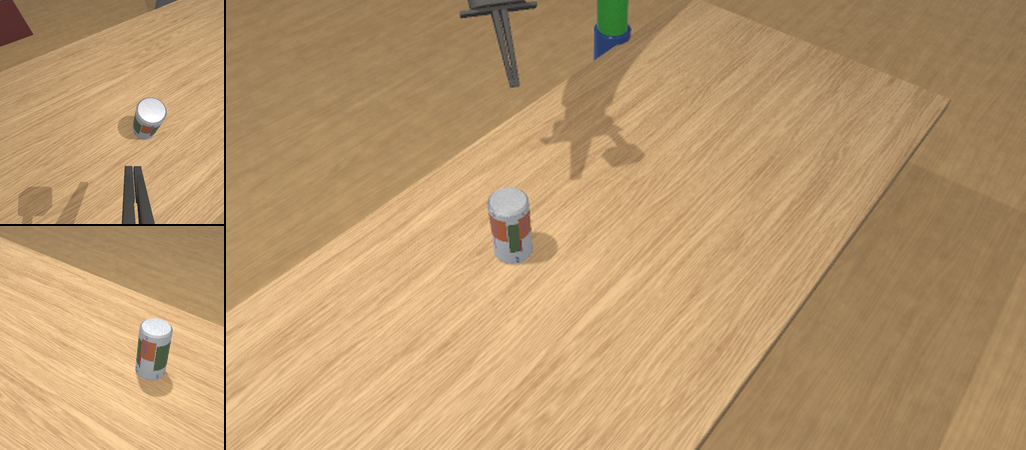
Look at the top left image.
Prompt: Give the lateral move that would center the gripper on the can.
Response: 4.2 cm to the right

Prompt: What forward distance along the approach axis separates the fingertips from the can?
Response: ~16.2 cm

